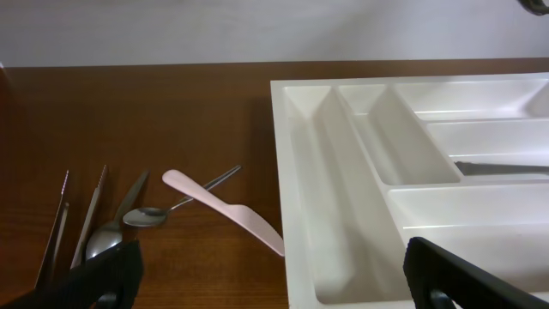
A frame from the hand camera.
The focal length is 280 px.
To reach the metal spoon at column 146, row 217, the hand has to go left.
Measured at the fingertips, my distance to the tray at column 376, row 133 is thirty-four centimetres.
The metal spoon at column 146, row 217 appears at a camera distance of twenty-eight centimetres.
